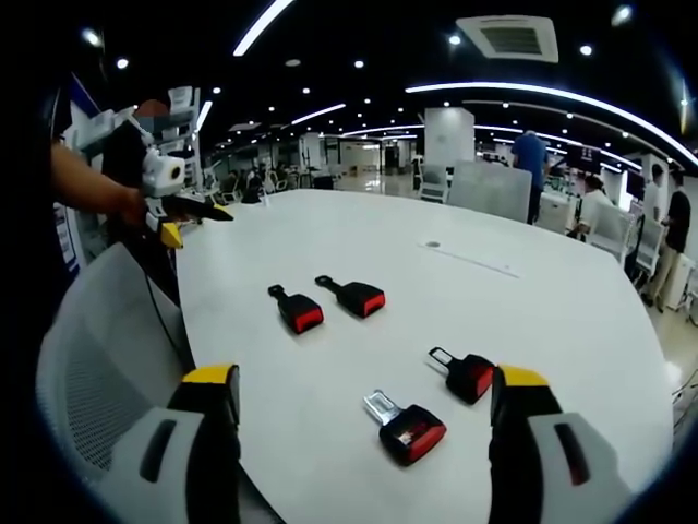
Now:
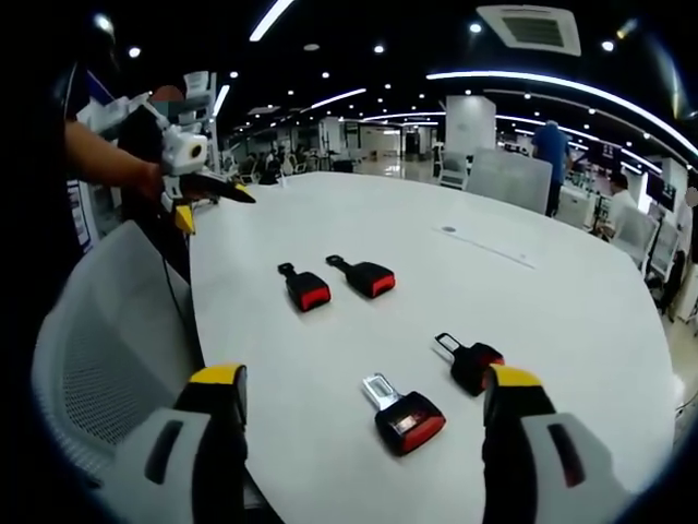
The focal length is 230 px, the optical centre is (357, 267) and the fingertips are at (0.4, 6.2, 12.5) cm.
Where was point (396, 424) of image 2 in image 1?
[400, 436]
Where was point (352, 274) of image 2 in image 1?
[343, 294]
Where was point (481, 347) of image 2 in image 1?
[473, 358]
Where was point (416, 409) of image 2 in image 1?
[417, 421]
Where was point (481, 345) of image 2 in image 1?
[473, 356]
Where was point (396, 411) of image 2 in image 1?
[398, 424]
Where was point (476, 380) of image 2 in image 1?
[471, 390]
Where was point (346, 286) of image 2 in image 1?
[337, 307]
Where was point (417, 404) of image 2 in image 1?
[418, 416]
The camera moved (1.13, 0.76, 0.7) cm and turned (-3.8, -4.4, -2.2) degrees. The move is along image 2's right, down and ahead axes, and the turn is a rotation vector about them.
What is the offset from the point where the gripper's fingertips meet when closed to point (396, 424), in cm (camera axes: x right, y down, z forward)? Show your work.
In image 1: (400, 436)
Lens distortion: noticeable, but triangulation still works here
Without the rotation = (400, 436) rotated by (3.8, 4.4, 2.2) degrees = (410, 418)
Parallax in x = 410 - 396 = 14 px
Pixels from centre = 410 - 357 = 53 px
Depth = (focal length × move right - pixels from centre × move ahead) / parallax = (230 × 1.13 - 53 × 0.7) / 14 = (259.9 - 37.1) / 14 = 222.8 / 14 = 15.9 cm
Right of the camera ≈ 3.3 cm
Down from the camera ≈ 13.2 cm
Offset = (right, down, depth) - fingertips = (3.3, 13.2, 15.9) - (0.4, 6.2, 12.5) = (2.9, 7.0, 3.4) cm
Between the fingers? no
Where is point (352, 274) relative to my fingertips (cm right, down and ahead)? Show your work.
In image 1: (343, 294)
Lens distortion: small
Without the rotation = (343, 294) rotated by (3.8, 4.4, 2.2) degrees = (360, 278)
Parallax in x = 360 - 352 = 8 px, too small to triangulate
Depth ≈ 35.7 cm
Right of the camera = (x - centre x) × depth / focal length = (352 - 357) × 35.7 / 230 = -0.8 cm
Down from the camera = (y - centre y) × depth / focal length = (274 - 267) × 35.7 / 230 = 1.1 cm
Offset = (right, down, depth) - fingertips = (-0.8, 1.1, 35.7) - (0.4, 6.2, 12.5) = (-1.2, -5.1, 23.2) cm
Between the fingers? no
